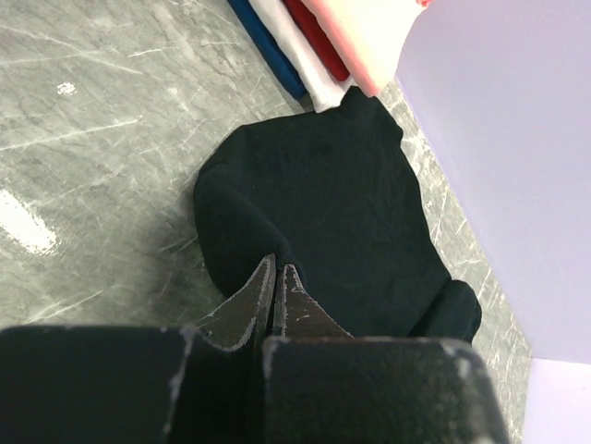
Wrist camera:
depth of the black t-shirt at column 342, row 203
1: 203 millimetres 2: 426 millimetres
2
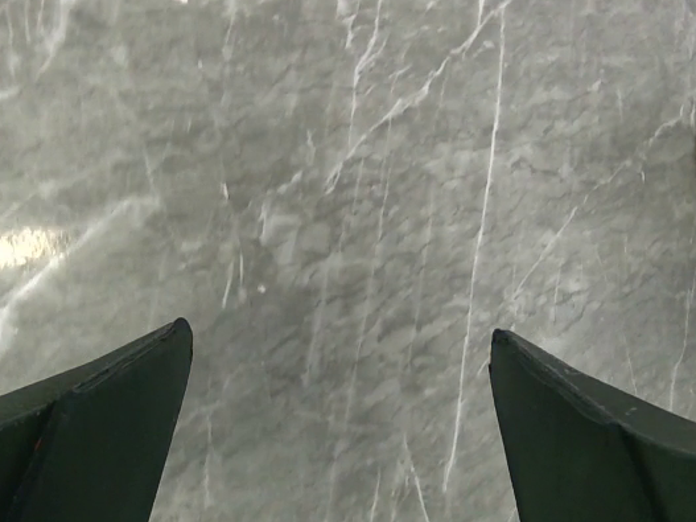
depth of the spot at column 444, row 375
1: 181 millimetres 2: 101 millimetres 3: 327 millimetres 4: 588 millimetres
3
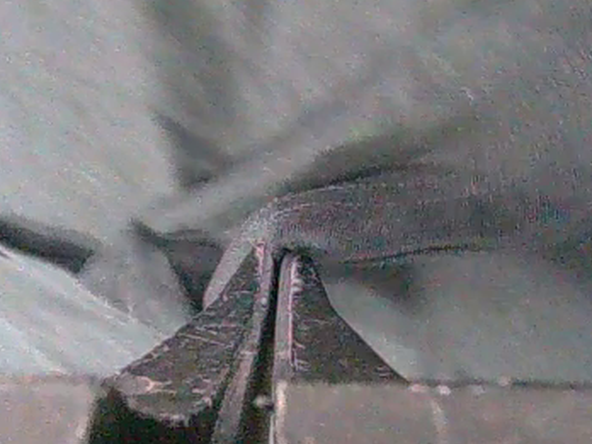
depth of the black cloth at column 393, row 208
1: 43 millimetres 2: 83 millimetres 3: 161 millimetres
3
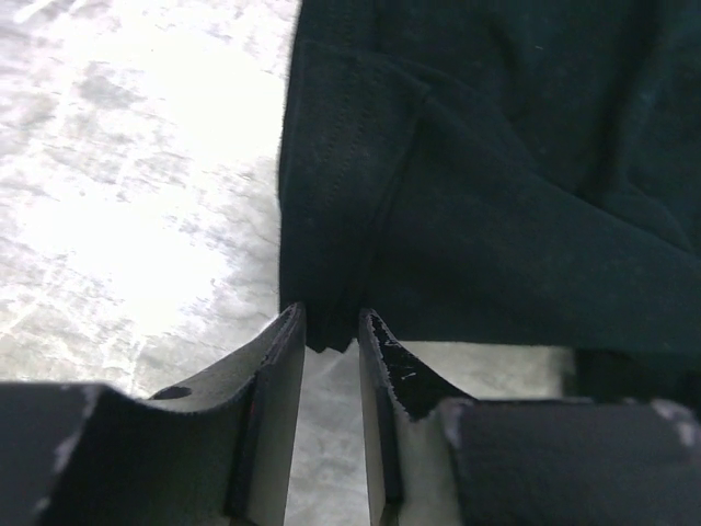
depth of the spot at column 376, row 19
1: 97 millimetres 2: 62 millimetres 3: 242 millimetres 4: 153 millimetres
4
